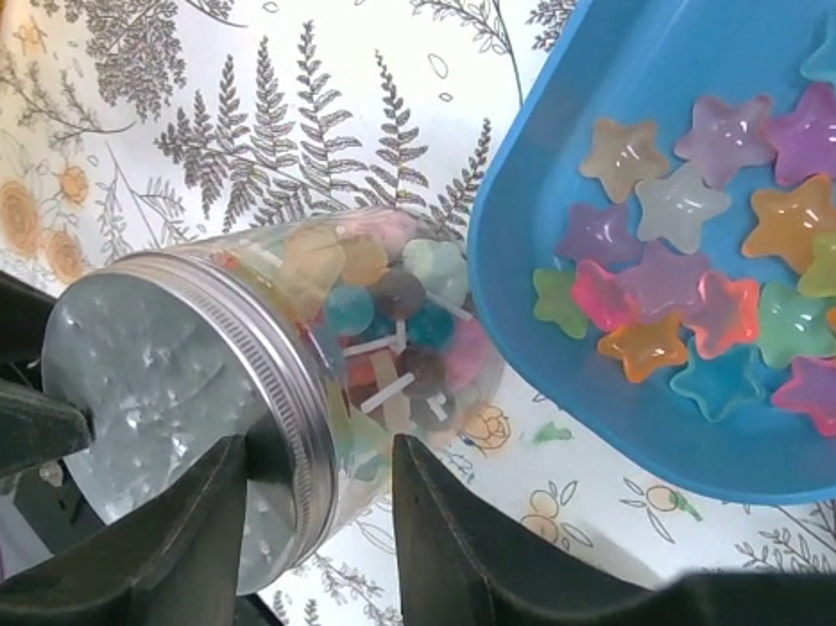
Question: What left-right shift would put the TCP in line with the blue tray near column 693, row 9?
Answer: right 8.6 centimeters

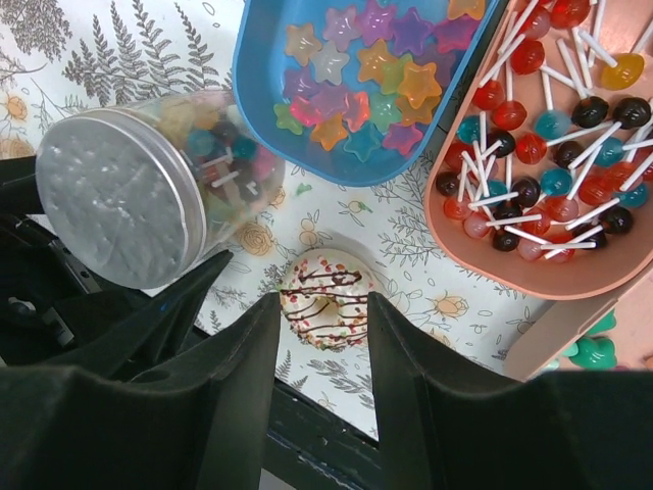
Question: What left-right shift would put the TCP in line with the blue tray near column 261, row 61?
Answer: left 3.4 centimeters

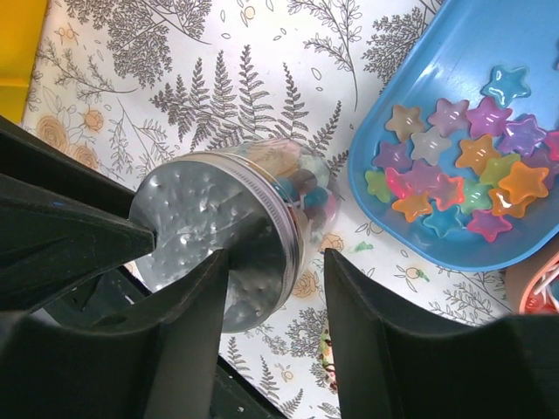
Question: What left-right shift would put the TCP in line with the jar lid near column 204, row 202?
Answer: left 3.1 centimeters

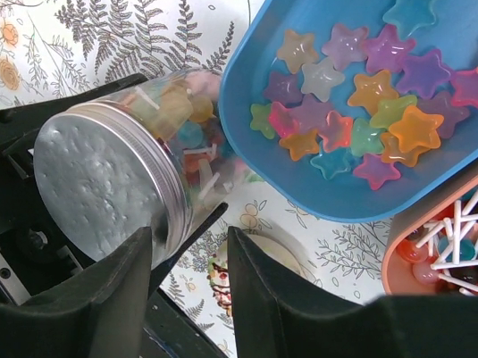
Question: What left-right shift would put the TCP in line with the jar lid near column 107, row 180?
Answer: left 3.6 centimeters

